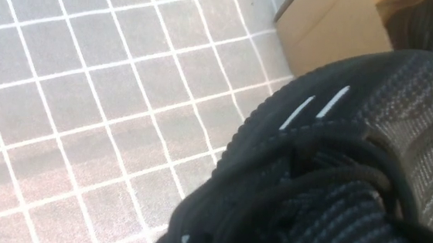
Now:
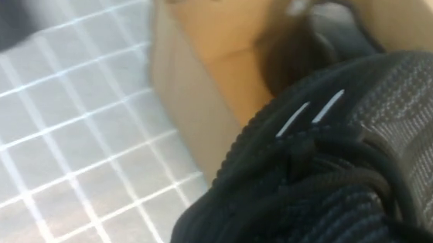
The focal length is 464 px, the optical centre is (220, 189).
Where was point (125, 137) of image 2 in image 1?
[244, 73]
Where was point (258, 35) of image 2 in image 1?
out of view
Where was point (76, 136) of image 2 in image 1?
[200, 62]
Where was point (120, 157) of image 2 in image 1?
[238, 92]
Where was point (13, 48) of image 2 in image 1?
out of view
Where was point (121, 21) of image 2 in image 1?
out of view
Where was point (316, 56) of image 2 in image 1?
out of view
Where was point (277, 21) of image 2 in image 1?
out of view
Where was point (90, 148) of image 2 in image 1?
[211, 77]
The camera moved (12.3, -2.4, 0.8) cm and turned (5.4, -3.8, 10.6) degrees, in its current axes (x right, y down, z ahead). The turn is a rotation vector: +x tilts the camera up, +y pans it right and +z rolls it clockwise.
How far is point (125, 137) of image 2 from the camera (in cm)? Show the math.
In image 1: (244, 73)
Lens distortion: small
Corrected for the turn = (244, 73) rotated by (-5.4, 3.8, -10.6) degrees = (257, 113)
Shift in x = 257 - 125 = 132 px
Pixels from centre = 257 - 220 = 37 px
Depth = (focal length · move right - pixels from centre · move ahead) / shift = (464 · 12.3 - 37 · 0.8) / 132 = (5707.2 - 29.6) / 132 = 5677.6 / 132 = 43.0 cm
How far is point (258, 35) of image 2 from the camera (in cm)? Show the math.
In image 1: out of view, so can't triangulate
Estimated depth ≈ 47.0 cm
